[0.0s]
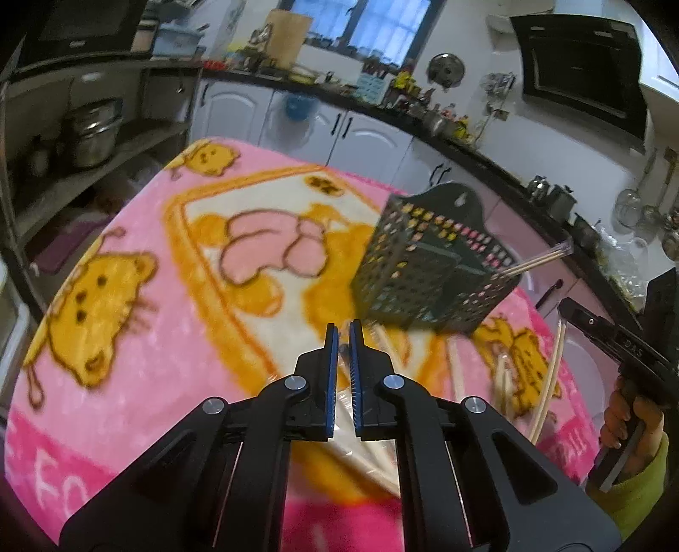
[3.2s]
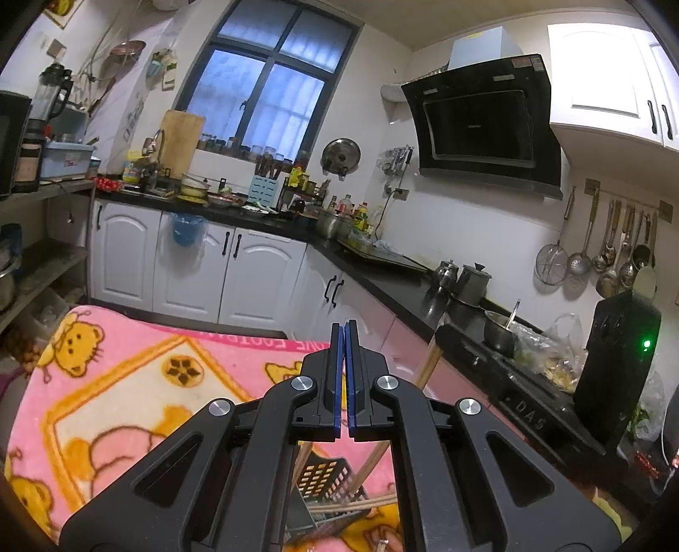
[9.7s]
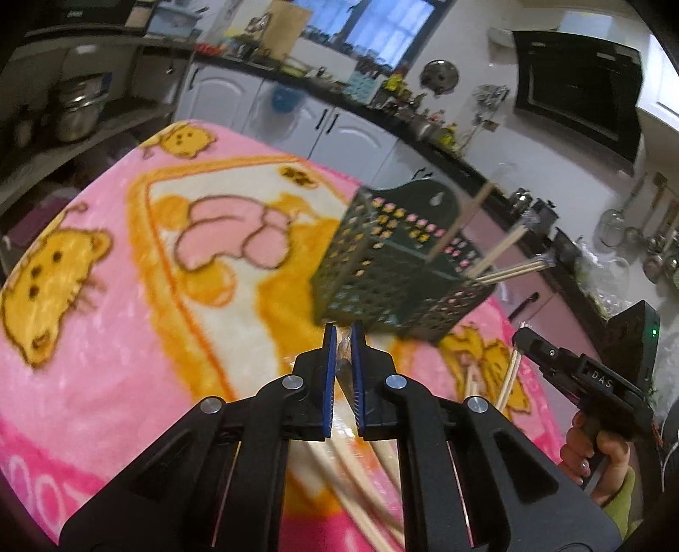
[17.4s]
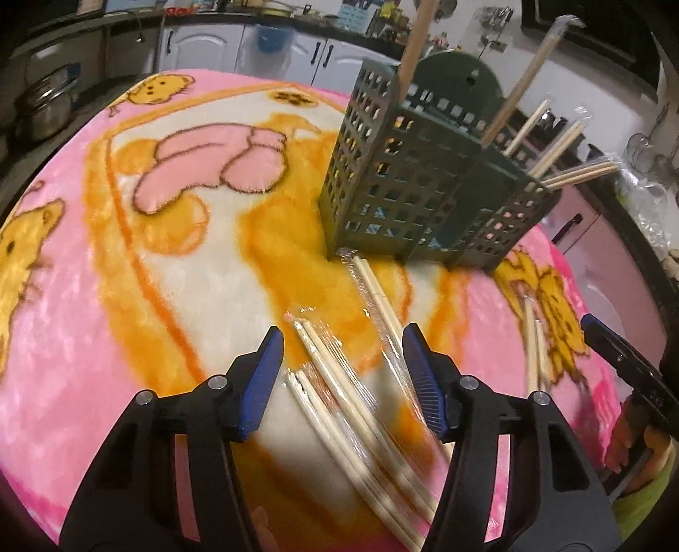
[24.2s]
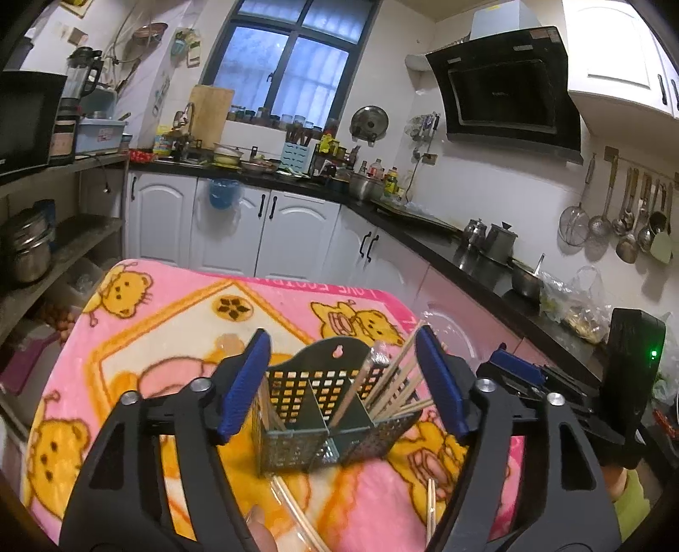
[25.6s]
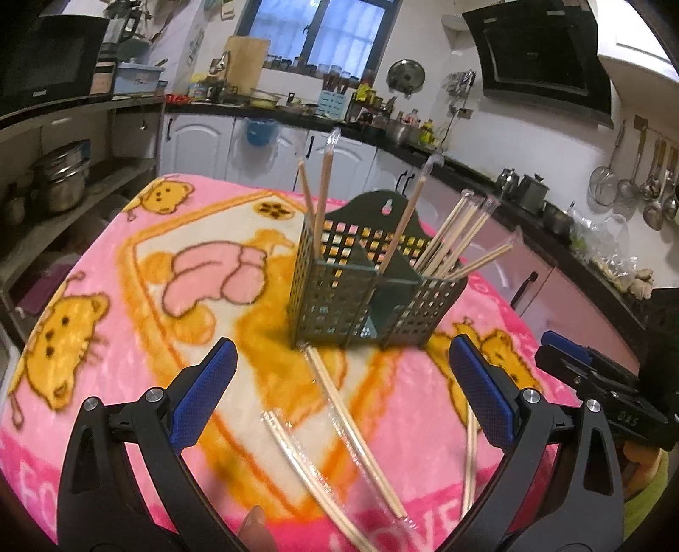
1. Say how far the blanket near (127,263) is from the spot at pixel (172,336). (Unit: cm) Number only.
15.1
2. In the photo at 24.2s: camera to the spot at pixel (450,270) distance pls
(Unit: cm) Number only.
68.1
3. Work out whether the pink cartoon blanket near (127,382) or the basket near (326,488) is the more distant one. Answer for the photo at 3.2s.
pink cartoon blanket
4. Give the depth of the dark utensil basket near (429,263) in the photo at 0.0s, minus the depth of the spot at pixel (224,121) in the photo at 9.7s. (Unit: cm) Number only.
-91.1
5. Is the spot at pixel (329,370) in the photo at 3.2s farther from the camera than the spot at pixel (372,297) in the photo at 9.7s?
No.
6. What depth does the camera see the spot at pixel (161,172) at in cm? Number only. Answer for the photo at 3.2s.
134.0
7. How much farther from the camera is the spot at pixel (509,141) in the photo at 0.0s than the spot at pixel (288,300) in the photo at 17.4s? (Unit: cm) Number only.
110.2
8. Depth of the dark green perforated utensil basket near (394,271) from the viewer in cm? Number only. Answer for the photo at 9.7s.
22.2
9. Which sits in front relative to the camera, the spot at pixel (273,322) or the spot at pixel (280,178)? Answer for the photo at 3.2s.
spot at pixel (273,322)
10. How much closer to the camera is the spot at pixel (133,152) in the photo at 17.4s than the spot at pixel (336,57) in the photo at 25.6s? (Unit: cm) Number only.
134.4
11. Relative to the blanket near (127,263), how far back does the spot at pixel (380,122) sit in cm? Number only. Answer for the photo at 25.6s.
133.4
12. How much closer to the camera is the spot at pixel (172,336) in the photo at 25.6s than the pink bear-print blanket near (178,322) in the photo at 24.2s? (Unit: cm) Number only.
18.4
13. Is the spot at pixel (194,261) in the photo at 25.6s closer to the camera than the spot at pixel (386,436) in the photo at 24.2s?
No.
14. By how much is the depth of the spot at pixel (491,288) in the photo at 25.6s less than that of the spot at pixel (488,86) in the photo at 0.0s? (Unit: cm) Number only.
82.8
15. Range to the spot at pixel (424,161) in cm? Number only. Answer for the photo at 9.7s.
108.0
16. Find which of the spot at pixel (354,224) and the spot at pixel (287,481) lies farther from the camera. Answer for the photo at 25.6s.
spot at pixel (354,224)
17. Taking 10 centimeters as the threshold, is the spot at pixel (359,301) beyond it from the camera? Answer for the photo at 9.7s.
Yes.
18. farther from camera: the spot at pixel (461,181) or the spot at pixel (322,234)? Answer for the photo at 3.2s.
spot at pixel (322,234)
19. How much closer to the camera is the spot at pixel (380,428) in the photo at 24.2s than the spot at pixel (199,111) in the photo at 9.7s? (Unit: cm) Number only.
82.3
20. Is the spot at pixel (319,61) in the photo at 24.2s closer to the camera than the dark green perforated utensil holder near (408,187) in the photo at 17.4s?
No.
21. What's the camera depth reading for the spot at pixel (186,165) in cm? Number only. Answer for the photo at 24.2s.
110.2
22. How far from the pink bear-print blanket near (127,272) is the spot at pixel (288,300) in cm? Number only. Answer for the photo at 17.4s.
10.0
